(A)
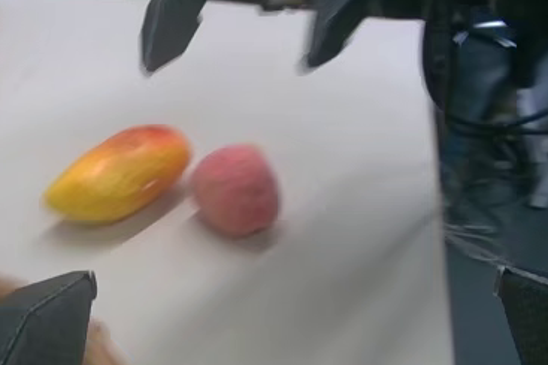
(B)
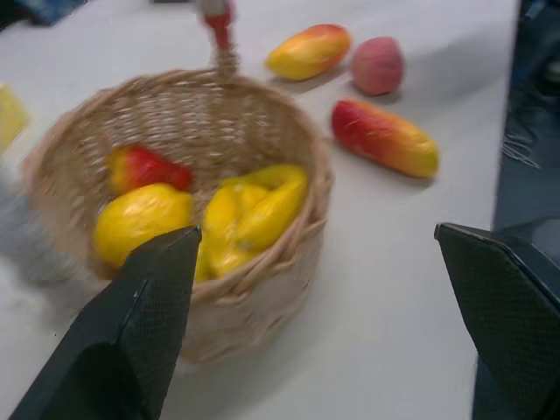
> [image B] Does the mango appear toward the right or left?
right
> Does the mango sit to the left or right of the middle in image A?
left
